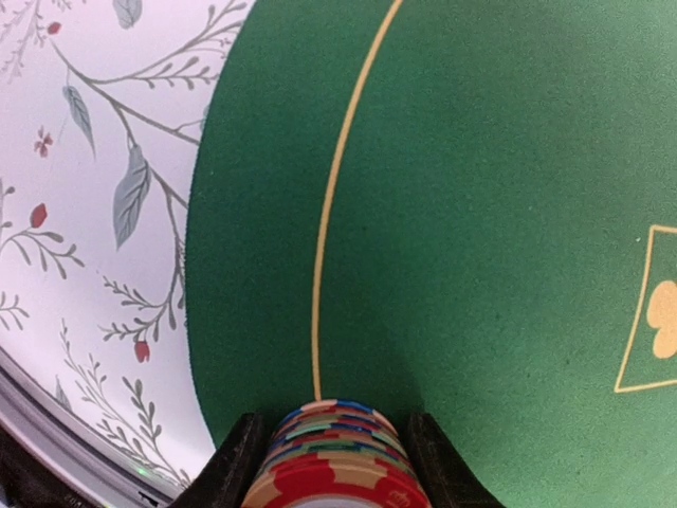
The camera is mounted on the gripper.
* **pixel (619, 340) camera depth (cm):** 9
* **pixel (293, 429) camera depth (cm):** 8
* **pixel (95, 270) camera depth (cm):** 10
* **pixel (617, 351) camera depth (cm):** 9
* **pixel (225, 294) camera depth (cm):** 9
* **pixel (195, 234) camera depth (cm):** 9
